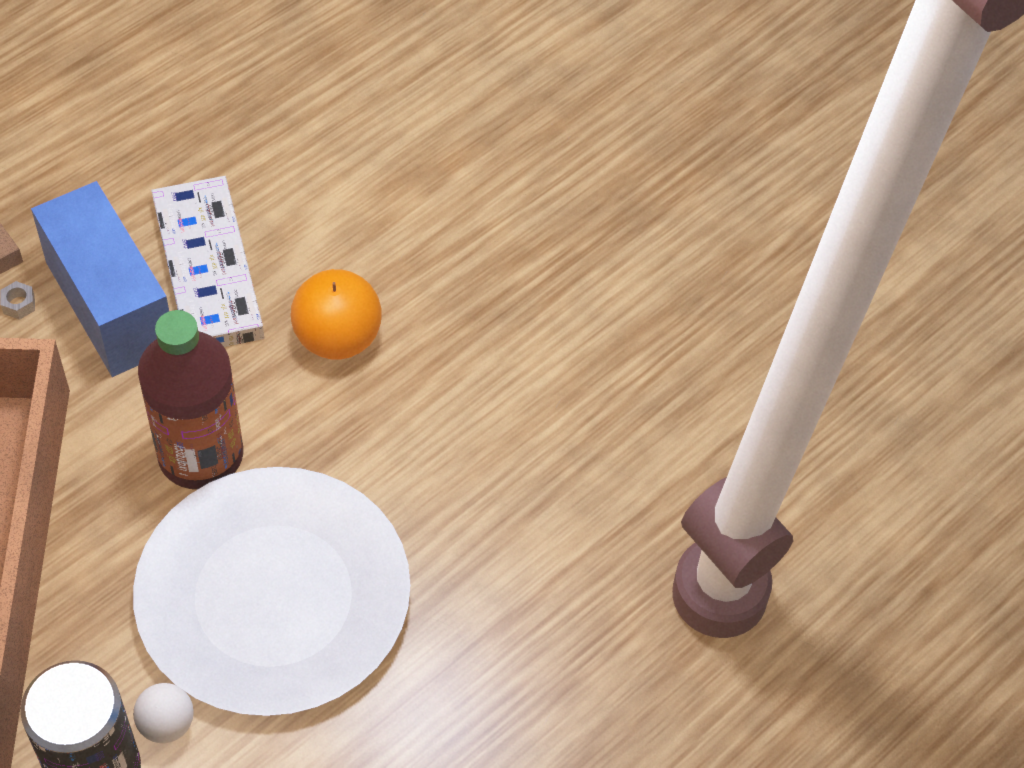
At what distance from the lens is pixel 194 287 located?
1.643 metres

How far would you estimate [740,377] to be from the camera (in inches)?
64.52

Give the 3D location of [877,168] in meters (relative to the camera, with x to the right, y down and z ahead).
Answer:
(0.203, -0.119, 1.111)

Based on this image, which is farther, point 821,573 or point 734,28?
point 734,28

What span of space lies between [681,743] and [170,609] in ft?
1.287

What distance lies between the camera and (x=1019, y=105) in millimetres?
1804

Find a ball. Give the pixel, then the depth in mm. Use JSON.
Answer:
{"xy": [163, 713], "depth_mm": 1422}

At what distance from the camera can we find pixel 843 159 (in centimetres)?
176.4

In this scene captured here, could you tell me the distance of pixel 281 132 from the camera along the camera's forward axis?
69.25 inches

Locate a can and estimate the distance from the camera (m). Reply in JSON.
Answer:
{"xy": [78, 719], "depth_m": 1.332}

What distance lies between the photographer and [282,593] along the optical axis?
4.975ft

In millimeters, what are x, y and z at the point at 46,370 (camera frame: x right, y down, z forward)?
(-356, -10, 1532)

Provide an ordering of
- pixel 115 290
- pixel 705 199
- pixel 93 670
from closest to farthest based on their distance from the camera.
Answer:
pixel 93 670 < pixel 115 290 < pixel 705 199

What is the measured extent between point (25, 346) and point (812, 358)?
2.085 ft

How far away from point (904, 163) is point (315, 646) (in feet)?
2.039

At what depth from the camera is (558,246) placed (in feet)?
5.588

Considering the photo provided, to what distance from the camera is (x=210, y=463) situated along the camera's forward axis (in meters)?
1.537

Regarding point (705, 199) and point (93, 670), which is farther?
point (705, 199)

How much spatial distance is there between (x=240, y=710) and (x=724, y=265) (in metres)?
0.563
